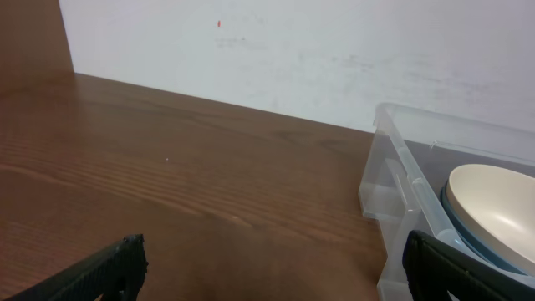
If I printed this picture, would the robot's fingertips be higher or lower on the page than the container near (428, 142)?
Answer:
lower
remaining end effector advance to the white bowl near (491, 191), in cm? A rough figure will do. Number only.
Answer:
20
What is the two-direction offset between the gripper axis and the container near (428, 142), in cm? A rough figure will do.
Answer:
right: 22, down: 8
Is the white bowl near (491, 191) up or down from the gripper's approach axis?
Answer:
down
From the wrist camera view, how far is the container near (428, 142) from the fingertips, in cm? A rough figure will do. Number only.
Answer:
37
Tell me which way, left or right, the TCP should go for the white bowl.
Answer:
right
